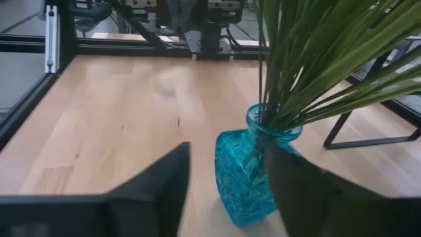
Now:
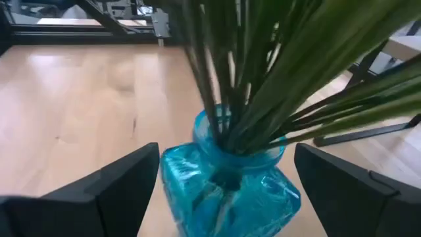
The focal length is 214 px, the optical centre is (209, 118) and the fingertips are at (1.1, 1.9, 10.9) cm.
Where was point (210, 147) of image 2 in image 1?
[257, 127]
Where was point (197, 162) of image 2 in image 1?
[243, 139]
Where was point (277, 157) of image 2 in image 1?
[298, 133]
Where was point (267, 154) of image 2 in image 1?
[291, 131]
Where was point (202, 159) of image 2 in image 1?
[247, 137]
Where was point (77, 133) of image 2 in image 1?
[136, 125]
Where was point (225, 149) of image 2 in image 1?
[268, 128]
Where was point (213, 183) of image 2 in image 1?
[257, 151]
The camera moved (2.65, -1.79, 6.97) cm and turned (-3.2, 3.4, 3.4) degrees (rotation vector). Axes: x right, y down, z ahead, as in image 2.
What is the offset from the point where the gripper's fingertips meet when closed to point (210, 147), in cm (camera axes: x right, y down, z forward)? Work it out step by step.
Match in image 1: (257, 127)
Lens distortion: small
Corrected for the turn = (257, 127) rotated by (3.2, -3.4, -3.4) degrees = (244, 113)
Disparity in x = 244 - 210 = 34 px
Pixels from centre = 244 - 209 = 35 px
Depth = (focal length * move right - pixels from centre * move ahead) / disparity = (214 * 2.65 - 35 * 6.97) / 34 = (567.1 - 243.95) / 34 = 323.15 / 34 = 9.5 cm
Right of the camera = (x - centre x) * depth / focal length = (210 - 209) * 9.5 / 214 = 0.0 cm
Down from the camera = (y - centre y) * depth / focal length = (147 - 118) * 9.5 / 214 = 1.3 cm
Offset = (right, down, depth) - fingertips = (0.0, 1.3, 9.5) - (1.1, 1.9, 10.9) = (-1.1, -0.6, -1.4) cm
Between the fingers? maybe
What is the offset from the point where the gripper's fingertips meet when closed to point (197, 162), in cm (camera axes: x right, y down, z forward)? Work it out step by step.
Match in image 1: (243, 139)
Lens distortion: small
Corrected for the turn = (243, 139) rotated by (3.2, -3.4, -3.4) degrees = (231, 125)
Disparity in y = 125 - 162 = -37 px
Pixels from centre = 125 - 118 = 7 px
Depth = (focal length * move down - pixels from centre * move ahead) / disparity = (214 * (-1.79) - 7 * 6.97) / (-37) = (-383.06 - 48.79) / (-37) = -431.85 / (-37) = 11.7 cm
Right of the camera = (x - centre x) * depth / focal length = (197 - 209) * 11.7 / 214 = -0.7 cm
Down from the camera = (y - centre y) * depth / focal length = (162 - 118) * 11.7 / 214 = 2.4 cm
Offset = (right, down, depth) - fingertips = (-0.7, 2.4, 11.7) - (1.1, 1.9, 10.9) = (-1.8, 0.5, 0.8) cm
Between the fingers? maybe
